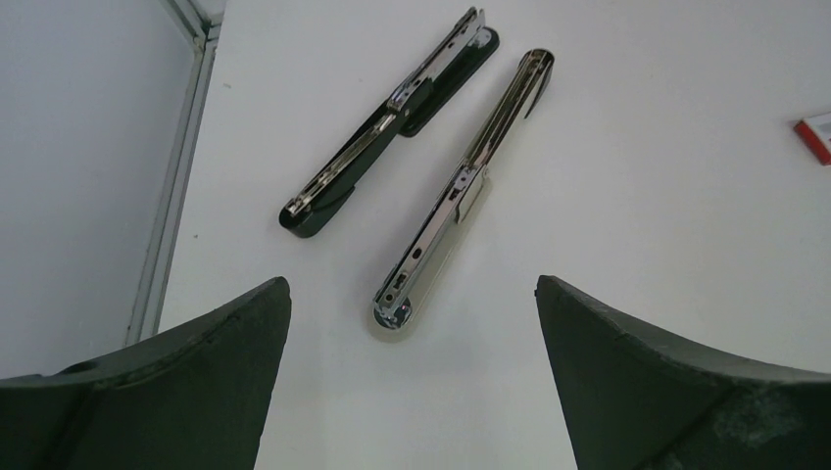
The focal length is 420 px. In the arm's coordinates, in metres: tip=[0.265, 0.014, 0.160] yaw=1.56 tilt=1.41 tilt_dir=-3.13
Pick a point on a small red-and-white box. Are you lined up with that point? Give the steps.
Small red-and-white box: at (811, 127)
Spot straight below the gripper: (455, 378)
Error right in the picture ≈ 0.280 m
Error up in the picture ≈ 0.169 m
Picture right, in the arm's axes = (cos(yaw), sin(yaw)) = (cos(1.56), sin(1.56)) = (0.011, 1.000)
Picture up, in the arm's axes = (-sin(yaw), cos(yaw)) = (-1.000, 0.011)
Move = error right * picture right + error up * picture up = 0.280 * (0.011, 1.000) + 0.169 * (-1.000, 0.011) = (-0.166, 0.282) m
Goal = tip + move = (0.265, 0.014) + (-0.166, 0.282) = (0.099, 0.296) m
Length of the move = sqrt((-0.166)^2 + 0.282^2) = 0.327 m
Lined up (within 0.02 m)? 0.327 >= 0.02, so no
